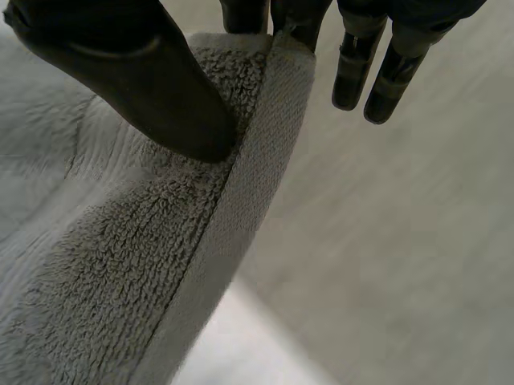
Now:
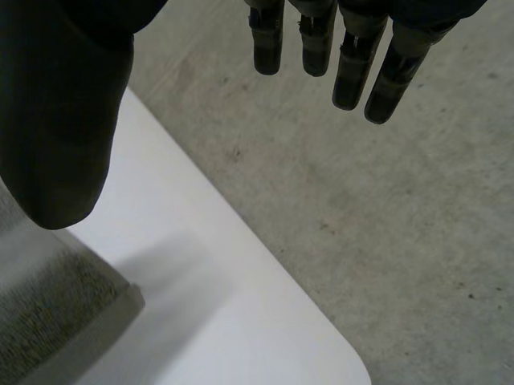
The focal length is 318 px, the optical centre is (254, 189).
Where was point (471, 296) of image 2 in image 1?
out of view
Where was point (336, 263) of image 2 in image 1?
out of view
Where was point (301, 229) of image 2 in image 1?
[366, 356]
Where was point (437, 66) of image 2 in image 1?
[486, 171]
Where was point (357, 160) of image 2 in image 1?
[417, 276]
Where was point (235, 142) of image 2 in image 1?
[284, 262]
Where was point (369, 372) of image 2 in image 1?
out of view
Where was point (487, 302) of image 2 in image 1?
out of view
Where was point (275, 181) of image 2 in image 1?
[330, 301]
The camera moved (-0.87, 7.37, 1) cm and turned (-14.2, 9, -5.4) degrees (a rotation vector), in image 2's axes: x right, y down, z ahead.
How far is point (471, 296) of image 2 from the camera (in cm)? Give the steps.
Match in image 1: out of view, so can't triangulate
Depth ~ 50.0 cm
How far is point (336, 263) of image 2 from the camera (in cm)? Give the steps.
Match in image 1: out of view, so can't triangulate
Depth ~ 55.4 cm
